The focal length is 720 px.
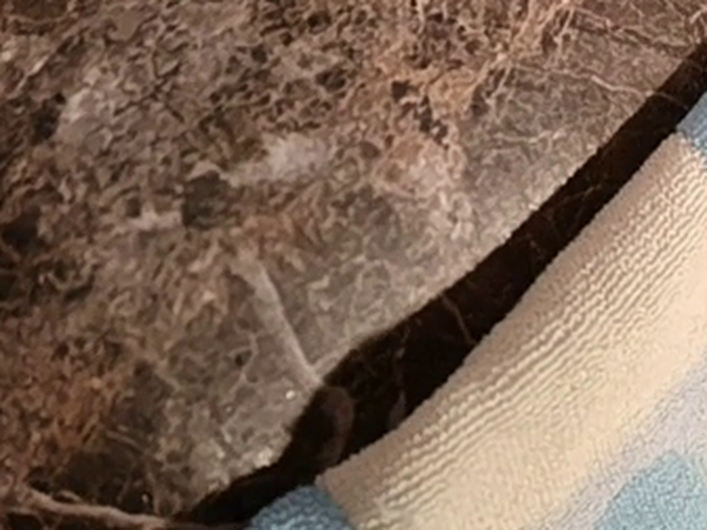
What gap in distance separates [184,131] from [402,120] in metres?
0.033

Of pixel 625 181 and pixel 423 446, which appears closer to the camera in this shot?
pixel 423 446

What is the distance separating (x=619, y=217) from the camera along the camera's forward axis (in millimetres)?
122

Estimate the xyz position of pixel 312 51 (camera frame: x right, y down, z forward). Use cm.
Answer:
(-0.5, -3.0, 9.9)

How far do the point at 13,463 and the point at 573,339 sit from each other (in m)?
0.086

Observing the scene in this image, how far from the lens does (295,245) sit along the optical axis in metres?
0.100

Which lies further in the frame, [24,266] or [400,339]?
[400,339]

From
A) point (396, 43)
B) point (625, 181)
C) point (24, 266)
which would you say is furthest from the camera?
point (625, 181)

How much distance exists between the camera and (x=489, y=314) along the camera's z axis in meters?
0.117

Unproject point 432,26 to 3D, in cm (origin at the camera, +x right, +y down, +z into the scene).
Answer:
(1.3, -3.7, 10.7)

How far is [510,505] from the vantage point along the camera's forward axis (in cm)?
11.2

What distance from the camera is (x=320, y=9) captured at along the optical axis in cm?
9.9

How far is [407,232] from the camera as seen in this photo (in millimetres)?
108

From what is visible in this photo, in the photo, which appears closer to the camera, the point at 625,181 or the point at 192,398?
the point at 192,398

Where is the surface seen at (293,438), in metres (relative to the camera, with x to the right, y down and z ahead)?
(-0.008, 0.025, 0.103)

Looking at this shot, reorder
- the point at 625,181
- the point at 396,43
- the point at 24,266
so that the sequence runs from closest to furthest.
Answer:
the point at 24,266, the point at 396,43, the point at 625,181

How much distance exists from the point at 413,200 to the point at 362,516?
0.047 meters

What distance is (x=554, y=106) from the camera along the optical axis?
120mm

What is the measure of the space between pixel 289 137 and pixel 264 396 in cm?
3.6

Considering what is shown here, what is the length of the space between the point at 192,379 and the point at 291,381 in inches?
0.58

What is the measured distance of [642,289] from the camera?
0.395 ft

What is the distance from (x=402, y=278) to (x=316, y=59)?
3.5 centimetres

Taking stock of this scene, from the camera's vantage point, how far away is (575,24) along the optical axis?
12.1cm
